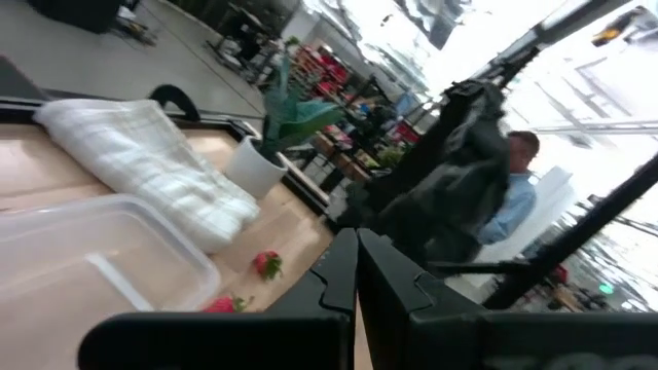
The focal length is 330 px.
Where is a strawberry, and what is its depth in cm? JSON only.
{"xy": [268, 261], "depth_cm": 44.6}
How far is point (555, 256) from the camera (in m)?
0.70
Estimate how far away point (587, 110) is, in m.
3.69
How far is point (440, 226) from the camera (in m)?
0.39
